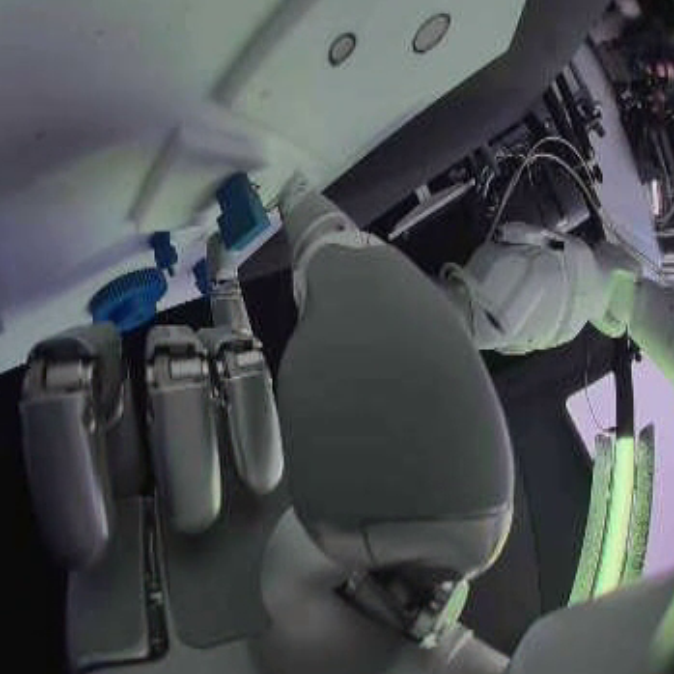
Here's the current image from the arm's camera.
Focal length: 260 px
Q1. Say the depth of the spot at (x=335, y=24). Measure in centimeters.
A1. Around 6.1 cm.

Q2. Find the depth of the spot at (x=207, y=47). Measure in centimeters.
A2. The spot at (x=207, y=47) sits about 4.9 cm away.

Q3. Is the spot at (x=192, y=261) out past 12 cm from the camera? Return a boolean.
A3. true

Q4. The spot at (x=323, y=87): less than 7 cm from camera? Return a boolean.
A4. false

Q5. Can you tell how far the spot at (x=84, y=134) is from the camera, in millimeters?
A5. It's 42 mm away.

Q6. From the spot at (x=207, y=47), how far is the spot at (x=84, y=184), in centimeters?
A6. Around 5.9 cm.

